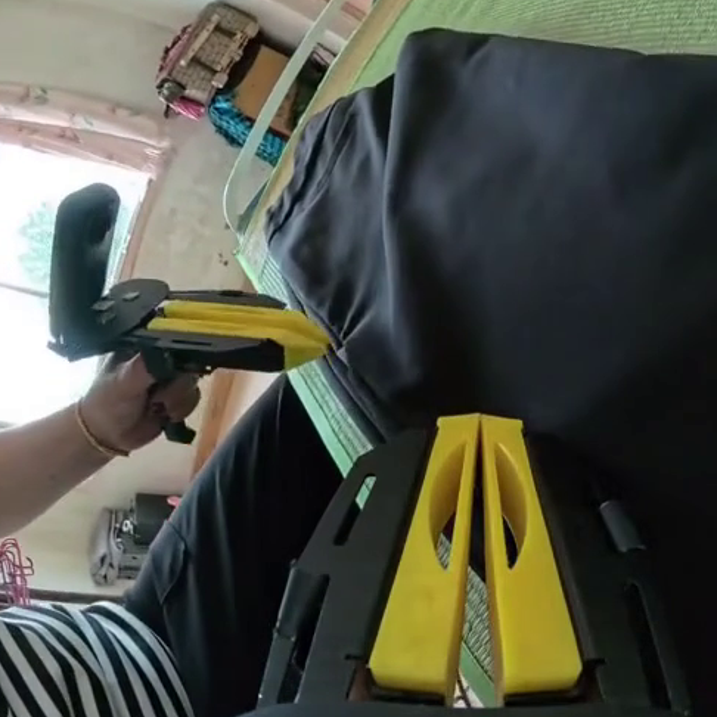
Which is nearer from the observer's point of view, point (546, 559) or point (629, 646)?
point (629, 646)

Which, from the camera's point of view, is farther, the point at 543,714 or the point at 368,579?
the point at 368,579

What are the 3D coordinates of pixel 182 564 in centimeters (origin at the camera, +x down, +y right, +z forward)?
(17.5, -17.0, 33.5)

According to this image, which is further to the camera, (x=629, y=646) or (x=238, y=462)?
(x=238, y=462)

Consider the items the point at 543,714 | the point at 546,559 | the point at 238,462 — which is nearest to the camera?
the point at 543,714

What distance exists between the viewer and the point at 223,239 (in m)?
2.918

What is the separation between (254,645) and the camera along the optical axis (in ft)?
0.967

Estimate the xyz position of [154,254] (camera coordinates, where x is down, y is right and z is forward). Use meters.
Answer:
(-0.758, -1.458, 2.790)

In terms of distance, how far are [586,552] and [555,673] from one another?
2.6 cm

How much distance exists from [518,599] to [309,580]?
0.040 m

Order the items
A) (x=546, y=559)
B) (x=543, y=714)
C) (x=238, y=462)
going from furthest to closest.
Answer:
(x=238, y=462), (x=546, y=559), (x=543, y=714)

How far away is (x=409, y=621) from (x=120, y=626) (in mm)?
377

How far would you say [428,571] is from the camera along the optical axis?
70 mm

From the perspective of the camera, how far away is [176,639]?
294mm

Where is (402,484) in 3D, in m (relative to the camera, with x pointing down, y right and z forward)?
(0.029, 0.010, 0.092)

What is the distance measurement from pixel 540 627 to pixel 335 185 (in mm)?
427

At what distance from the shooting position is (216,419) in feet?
11.335

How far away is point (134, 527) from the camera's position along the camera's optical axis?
118.86 inches

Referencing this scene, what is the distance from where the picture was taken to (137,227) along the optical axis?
2.668 metres

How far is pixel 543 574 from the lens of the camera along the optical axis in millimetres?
63

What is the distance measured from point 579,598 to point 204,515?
14.56 inches

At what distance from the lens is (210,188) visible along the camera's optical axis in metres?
2.723

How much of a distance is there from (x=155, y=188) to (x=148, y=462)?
7.148ft
